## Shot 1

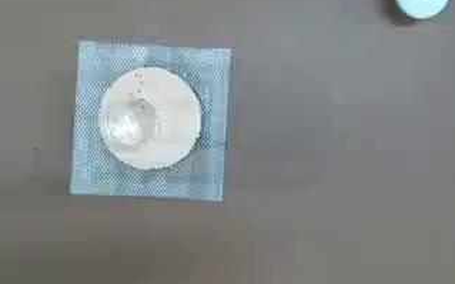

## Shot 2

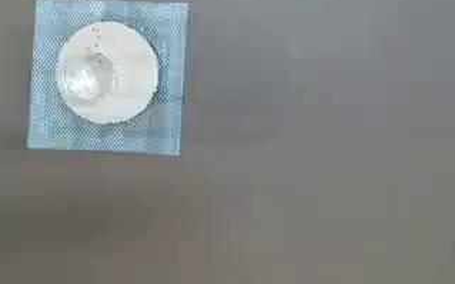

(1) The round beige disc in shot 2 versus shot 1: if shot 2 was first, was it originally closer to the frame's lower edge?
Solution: No.
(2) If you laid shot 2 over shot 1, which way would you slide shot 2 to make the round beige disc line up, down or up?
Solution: Down.
